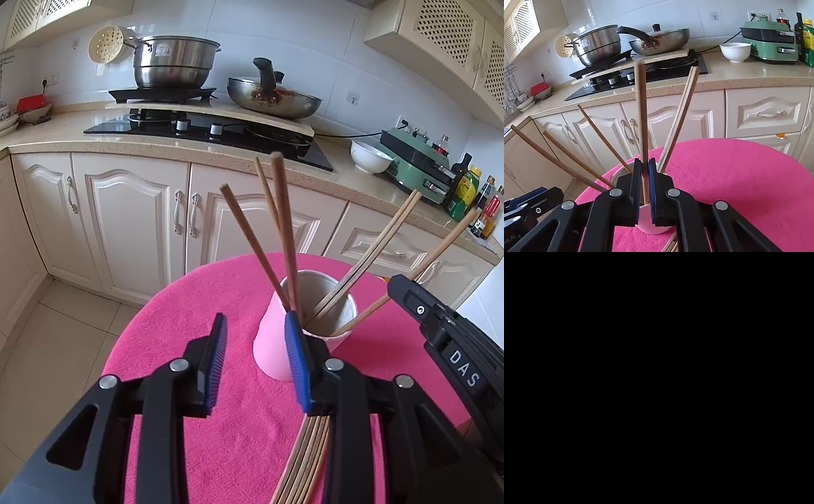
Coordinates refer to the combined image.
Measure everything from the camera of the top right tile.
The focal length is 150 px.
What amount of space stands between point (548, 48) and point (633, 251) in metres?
1.664

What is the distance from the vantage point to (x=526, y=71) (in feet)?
3.645

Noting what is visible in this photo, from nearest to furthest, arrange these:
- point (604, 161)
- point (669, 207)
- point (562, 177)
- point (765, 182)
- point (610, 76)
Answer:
point (669, 207) < point (765, 182) < point (610, 76) < point (604, 161) < point (562, 177)

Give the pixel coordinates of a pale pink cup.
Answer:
[649,223]

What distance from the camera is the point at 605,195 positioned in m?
0.071

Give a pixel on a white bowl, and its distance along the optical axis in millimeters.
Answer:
(735,51), 527 millimeters

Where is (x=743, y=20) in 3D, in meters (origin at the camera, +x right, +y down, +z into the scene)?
(0.566, -0.663, 0.697)

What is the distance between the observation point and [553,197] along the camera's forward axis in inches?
4.25

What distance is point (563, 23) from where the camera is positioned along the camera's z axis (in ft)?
2.844

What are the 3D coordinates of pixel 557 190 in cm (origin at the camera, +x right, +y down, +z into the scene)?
(-9.6, 6.4, 11.5)

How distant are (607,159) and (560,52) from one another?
1031 mm

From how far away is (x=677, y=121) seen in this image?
16.9 centimetres

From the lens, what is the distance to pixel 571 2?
0.787 metres

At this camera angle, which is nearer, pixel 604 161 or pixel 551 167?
pixel 604 161

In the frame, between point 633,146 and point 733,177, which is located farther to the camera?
point 633,146

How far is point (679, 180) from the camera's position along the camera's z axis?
28.9cm

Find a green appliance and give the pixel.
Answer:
(771, 42)

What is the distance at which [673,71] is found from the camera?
2.056 ft

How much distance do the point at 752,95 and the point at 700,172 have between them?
1.155 ft
